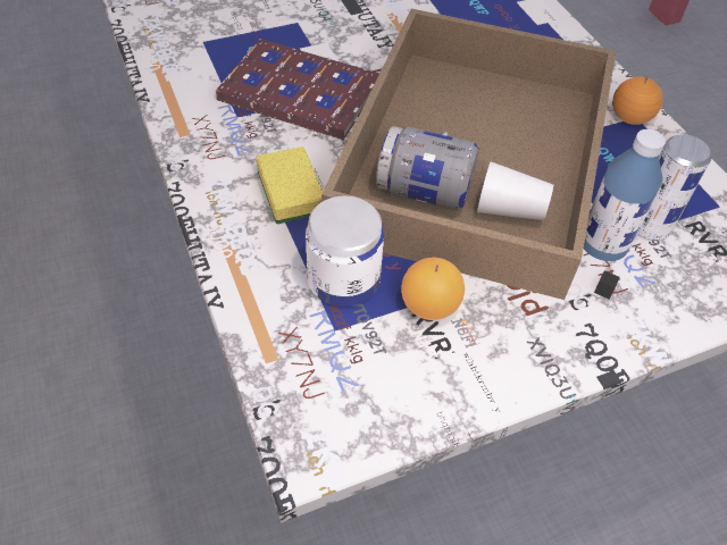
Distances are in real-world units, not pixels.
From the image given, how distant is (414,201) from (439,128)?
0.15m

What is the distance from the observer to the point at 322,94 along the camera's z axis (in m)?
1.06

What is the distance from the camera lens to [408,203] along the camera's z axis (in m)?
0.95

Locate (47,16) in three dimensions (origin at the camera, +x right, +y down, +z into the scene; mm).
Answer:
(-972, -787, 2286)

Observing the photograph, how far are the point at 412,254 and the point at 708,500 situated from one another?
91.2 centimetres

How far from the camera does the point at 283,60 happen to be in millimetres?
1102

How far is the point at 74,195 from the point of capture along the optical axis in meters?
1.83

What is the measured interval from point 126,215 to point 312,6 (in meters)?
0.82

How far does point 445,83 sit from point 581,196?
12.57 inches

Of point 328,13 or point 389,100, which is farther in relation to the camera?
point 328,13

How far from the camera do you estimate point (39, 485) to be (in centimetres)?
138.5

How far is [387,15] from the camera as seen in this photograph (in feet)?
3.98

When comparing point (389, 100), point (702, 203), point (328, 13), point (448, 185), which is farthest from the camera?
point (328, 13)

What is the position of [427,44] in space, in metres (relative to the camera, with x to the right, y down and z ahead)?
(0.097, -0.344, 1.123)

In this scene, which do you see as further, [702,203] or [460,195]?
[702,203]

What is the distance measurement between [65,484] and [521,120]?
1045 mm

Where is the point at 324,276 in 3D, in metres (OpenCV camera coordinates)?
(-0.043, 0.004, 0.813)

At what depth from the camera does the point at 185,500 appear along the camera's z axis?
137.8 centimetres

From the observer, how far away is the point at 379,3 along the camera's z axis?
1232 mm

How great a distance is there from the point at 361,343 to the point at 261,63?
0.50m

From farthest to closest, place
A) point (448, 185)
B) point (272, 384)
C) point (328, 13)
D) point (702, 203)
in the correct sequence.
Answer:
point (328, 13) → point (702, 203) → point (448, 185) → point (272, 384)

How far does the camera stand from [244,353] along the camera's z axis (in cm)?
81.2

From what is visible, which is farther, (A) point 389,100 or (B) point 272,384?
(A) point 389,100
